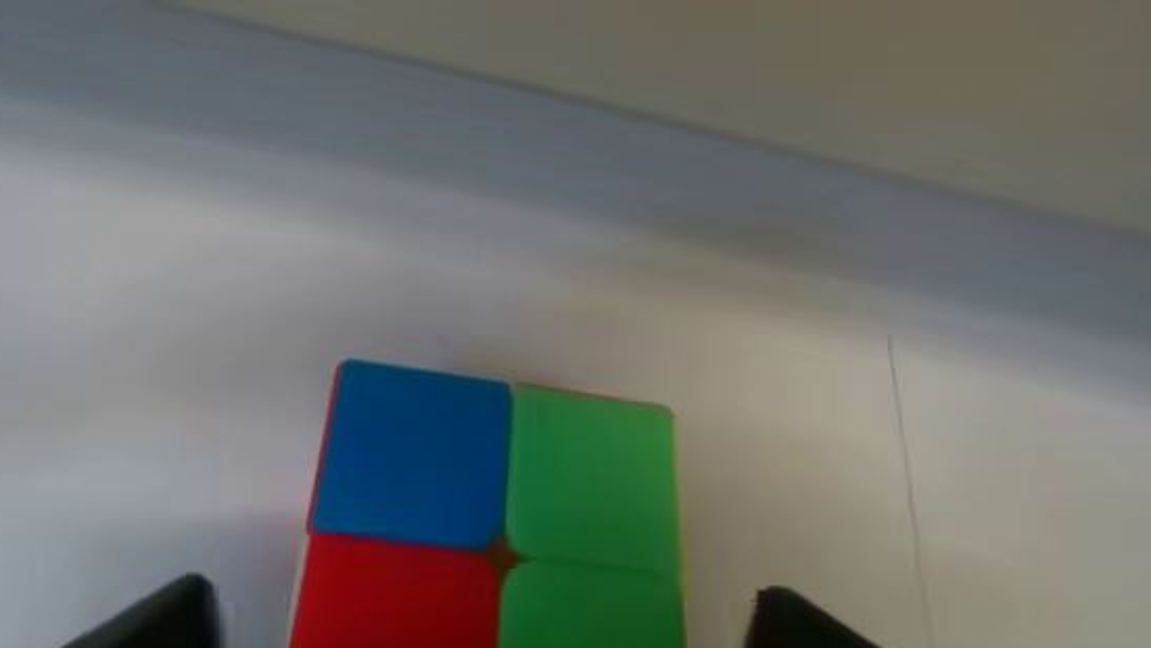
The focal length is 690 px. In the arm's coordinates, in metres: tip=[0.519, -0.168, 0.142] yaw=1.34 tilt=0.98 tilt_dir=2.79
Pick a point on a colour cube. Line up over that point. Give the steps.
Colour cube: at (498, 565)
Spot straight below the gripper: (485, 592)
Gap right in the image ≈ -0.001 m
Gap up in the image ≈ 0.001 m
Image right, in the arm's axes = (cos(yaw), sin(yaw)) = (cos(1.34), sin(1.34)) = (0.229, 0.973)
Image up, in the arm's axes = (-sin(yaw), cos(yaw)) = (-0.973, 0.229)
Move = gap right × image right + gap up × image up = -0.001 × (0.229, 0.973) + 0.001 × (-0.973, 0.229) = (-0.001, -0.001) m
Goal = tip + move = (0.519, -0.168) + (-0.001, -0.001) = (0.518, -0.169) m
Length of the move = √((-0.001)² + (-0.001)²) = 0.001 m
Already lined up (within 0.02 m)? 0.001 < 0.02, so yes
